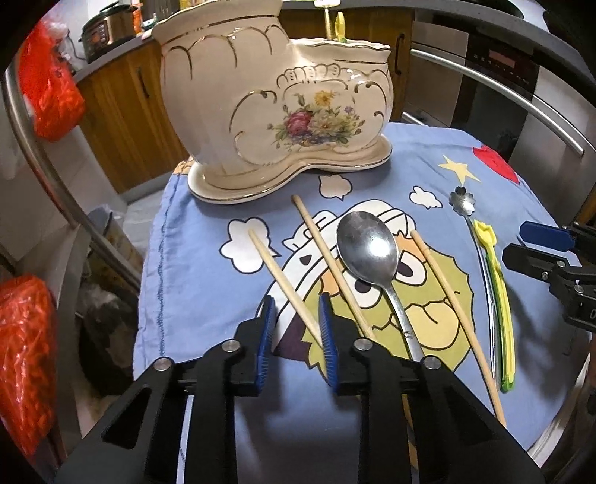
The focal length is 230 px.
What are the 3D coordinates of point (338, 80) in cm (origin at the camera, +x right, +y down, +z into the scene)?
(2.6, -10.6, 11.7)

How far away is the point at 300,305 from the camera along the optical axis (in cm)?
12.9

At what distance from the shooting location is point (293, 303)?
130 millimetres

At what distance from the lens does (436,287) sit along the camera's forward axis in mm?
130

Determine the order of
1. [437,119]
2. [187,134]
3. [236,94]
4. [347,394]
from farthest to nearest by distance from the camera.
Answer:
[437,119], [187,134], [236,94], [347,394]

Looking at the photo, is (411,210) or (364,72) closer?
(364,72)

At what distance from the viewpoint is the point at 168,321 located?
0.12 m

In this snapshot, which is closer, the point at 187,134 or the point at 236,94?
the point at 236,94

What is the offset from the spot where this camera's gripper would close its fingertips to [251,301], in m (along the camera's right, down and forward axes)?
(-0.028, -0.002, 0.001)

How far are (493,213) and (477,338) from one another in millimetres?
133

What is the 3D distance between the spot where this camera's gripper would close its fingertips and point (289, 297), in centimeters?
0.7

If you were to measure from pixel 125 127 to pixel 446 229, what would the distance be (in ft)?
3.76

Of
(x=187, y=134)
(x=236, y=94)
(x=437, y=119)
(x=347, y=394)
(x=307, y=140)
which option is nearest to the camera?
(x=347, y=394)

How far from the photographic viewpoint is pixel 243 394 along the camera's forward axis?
65mm

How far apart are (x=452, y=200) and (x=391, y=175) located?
0.205ft

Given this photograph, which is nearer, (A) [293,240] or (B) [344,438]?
(B) [344,438]

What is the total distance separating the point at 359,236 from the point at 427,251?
55mm

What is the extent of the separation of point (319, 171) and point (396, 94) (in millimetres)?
648

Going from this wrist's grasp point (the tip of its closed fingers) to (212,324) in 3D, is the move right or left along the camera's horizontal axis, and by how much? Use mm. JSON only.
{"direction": "left", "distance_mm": 50}

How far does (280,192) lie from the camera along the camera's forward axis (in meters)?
0.18

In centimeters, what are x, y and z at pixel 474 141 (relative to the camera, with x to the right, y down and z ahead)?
(27.4, -16.4, 25.2)

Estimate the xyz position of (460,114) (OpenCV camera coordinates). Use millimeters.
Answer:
(407, -332, 397)

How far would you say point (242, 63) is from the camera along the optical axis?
0.290ft

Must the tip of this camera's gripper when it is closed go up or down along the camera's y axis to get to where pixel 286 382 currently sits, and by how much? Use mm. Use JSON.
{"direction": "down", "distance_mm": 35}

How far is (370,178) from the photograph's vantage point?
0.19 metres

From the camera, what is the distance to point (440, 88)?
0.41 metres

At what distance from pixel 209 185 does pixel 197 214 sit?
27mm
